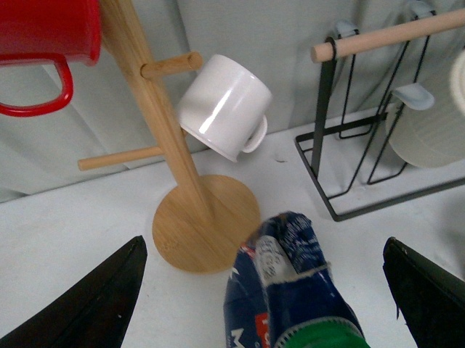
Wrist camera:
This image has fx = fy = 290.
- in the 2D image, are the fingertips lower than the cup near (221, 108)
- Yes.
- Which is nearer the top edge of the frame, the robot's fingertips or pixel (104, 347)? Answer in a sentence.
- The robot's fingertips are closer to the top edge than pixel (104, 347).
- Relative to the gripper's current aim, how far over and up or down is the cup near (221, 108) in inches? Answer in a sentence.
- Jog 0.7 in left and 0.2 in up.
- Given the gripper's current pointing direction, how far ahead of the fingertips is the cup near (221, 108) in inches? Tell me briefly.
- Around 5.7 in forward.
